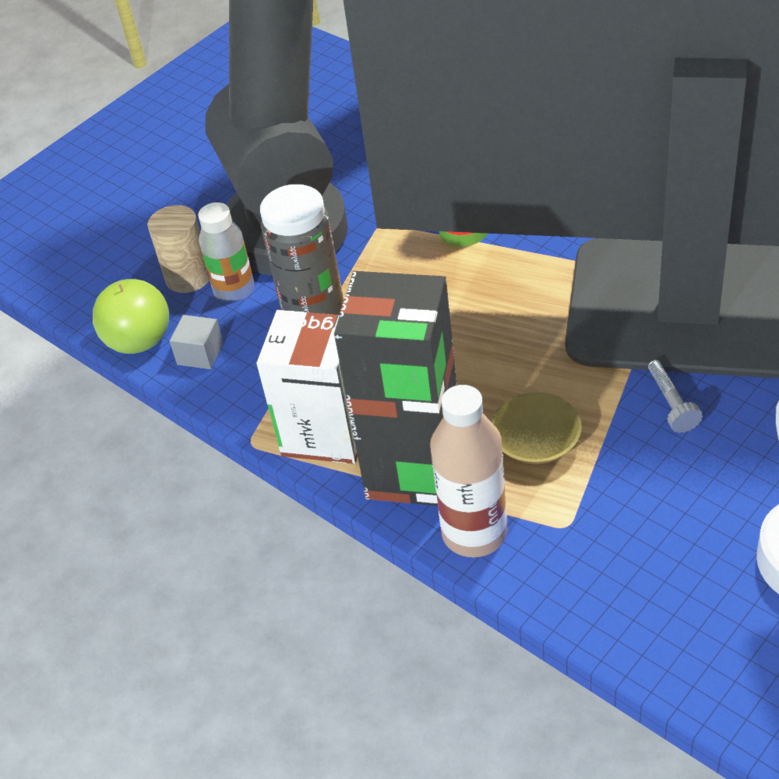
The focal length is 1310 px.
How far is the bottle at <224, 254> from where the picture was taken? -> 1.266 meters
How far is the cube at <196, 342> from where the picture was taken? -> 1.229 meters
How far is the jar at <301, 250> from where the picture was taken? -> 1.195 meters
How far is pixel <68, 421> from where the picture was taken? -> 2.109 meters
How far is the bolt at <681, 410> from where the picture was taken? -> 1.124 meters
